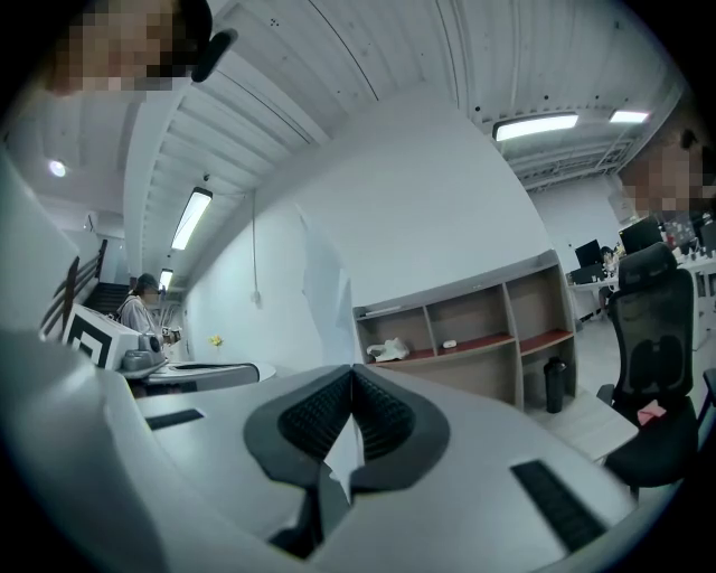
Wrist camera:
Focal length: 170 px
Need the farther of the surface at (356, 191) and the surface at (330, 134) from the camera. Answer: The surface at (330, 134)
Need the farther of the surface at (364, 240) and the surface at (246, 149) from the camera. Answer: The surface at (246, 149)
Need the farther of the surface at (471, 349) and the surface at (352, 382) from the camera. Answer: The surface at (471, 349)
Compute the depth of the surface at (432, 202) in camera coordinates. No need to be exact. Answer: 77 cm
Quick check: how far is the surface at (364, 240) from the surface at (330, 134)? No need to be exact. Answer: 110 cm
